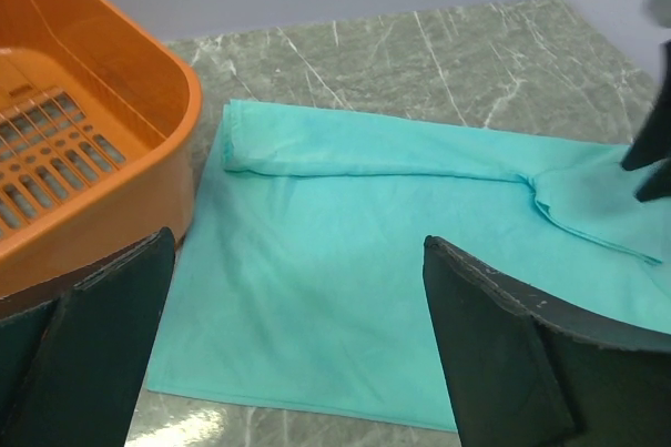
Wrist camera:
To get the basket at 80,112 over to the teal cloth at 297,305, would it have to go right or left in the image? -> Right
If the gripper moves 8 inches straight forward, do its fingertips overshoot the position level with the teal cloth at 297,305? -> Yes
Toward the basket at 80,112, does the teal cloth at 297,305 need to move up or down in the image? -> Up
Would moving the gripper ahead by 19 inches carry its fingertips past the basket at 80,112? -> Yes
